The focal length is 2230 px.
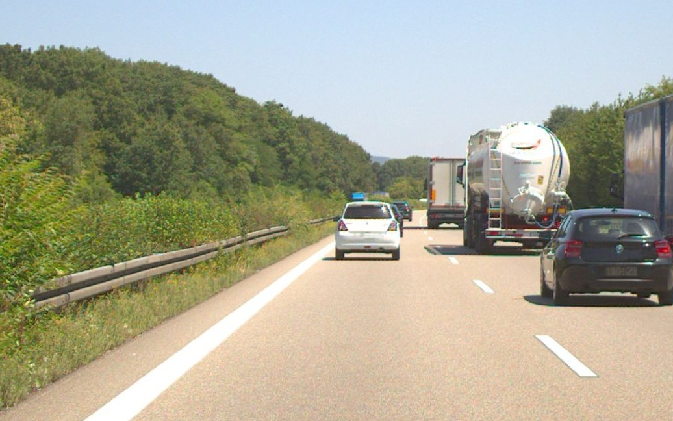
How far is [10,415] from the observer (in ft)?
50.8

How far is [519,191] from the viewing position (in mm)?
62924

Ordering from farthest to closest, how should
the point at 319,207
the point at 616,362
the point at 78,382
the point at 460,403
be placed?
the point at 319,207, the point at 616,362, the point at 78,382, the point at 460,403

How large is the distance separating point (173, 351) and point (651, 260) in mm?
10576

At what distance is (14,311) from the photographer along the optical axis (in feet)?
61.0

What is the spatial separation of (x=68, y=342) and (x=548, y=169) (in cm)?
4332

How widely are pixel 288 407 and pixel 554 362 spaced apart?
17.2ft

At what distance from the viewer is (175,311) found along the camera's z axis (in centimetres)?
2766

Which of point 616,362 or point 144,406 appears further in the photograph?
point 616,362

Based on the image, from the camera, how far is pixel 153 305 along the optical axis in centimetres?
2682

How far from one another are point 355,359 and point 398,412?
5248mm

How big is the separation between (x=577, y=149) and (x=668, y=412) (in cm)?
4673

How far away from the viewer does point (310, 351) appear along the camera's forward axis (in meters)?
22.3

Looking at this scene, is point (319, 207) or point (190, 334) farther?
point (319, 207)

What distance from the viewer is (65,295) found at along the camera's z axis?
72.7 ft

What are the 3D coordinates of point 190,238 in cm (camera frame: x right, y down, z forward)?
(-250, 49, 3825)

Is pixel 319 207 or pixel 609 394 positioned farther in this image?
pixel 319 207

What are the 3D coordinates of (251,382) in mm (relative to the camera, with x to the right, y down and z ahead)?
(-709, 1429, 18581)

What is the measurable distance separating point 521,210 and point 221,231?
81.7 feet

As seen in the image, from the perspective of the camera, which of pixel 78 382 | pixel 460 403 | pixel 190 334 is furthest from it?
pixel 190 334

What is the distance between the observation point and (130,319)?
24575mm

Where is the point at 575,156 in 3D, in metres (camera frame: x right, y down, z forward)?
(6.73, -1.51, 62.42)

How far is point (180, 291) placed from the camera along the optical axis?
3142 cm
